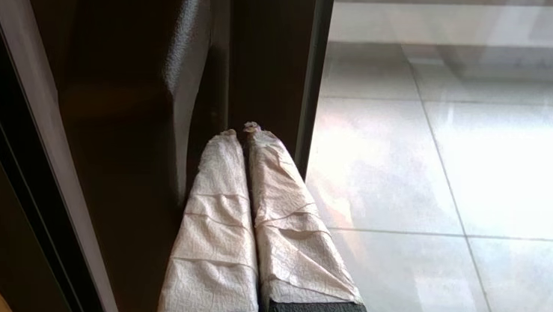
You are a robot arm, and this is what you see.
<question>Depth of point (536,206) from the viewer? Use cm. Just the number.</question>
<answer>158.4</answer>
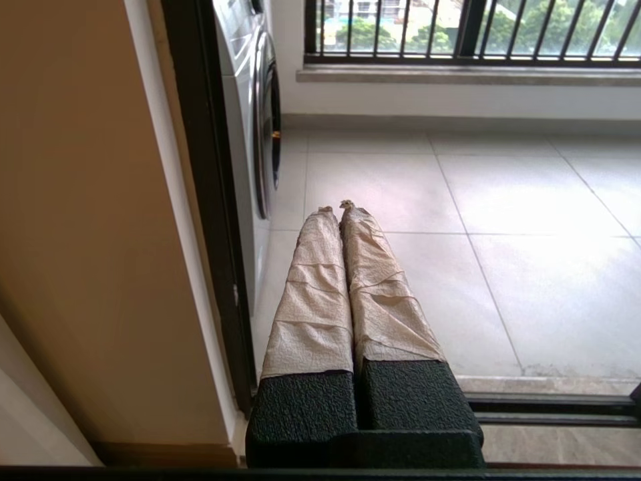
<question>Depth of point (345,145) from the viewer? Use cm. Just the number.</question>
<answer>214.9</answer>
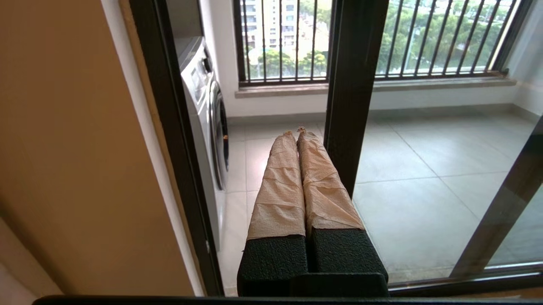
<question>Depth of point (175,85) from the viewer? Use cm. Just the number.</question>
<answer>53.9</answer>
